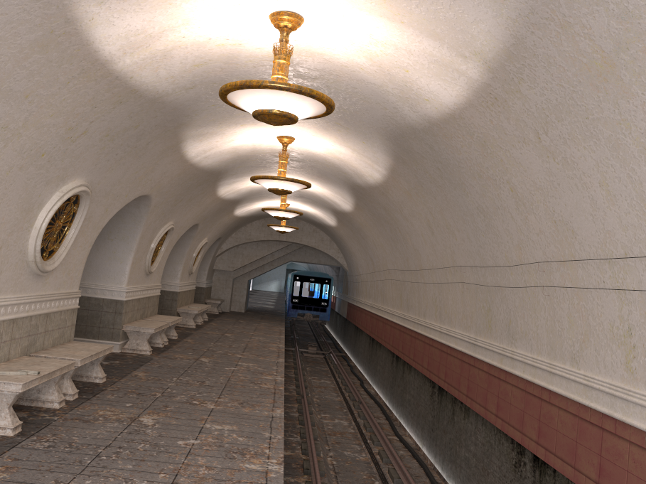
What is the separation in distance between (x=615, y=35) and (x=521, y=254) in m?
3.33

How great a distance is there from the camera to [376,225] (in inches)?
556

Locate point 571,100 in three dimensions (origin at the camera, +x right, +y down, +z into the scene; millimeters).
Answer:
(1706, -971, 4351)

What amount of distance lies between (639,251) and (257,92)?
3.08m

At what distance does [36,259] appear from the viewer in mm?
7134

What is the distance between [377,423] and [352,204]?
504cm

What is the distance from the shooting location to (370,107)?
743cm

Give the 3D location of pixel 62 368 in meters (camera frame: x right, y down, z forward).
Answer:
(-2.90, 1.40, 6.95)

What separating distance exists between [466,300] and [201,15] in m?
5.46

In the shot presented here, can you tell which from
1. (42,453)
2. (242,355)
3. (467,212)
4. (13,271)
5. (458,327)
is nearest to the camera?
(42,453)

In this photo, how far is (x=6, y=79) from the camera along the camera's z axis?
4755 millimetres

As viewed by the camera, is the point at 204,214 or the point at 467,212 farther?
the point at 204,214

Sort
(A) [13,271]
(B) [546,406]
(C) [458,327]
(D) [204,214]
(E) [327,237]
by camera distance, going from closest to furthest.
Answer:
(B) [546,406] → (A) [13,271] → (C) [458,327] → (D) [204,214] → (E) [327,237]

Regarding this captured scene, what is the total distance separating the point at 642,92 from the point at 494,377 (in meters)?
4.68

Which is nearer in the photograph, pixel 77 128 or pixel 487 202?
pixel 77 128

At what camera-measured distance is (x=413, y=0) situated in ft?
15.1

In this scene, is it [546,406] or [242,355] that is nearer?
[546,406]

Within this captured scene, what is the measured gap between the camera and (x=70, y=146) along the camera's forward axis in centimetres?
658

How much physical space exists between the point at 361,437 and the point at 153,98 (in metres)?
7.85

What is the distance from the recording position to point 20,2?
13.4ft

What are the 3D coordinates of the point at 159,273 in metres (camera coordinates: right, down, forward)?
(-3.83, 0.73, 14.71)

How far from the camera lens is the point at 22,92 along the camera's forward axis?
506 cm

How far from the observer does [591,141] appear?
4.45 metres
